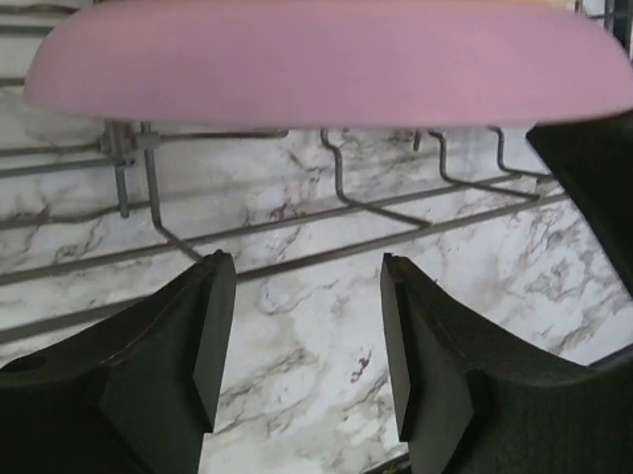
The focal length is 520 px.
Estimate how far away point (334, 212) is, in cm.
32.9
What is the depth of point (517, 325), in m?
0.474
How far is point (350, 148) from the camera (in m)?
0.329
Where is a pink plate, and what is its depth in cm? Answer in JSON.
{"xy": [286, 56], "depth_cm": 10.2}
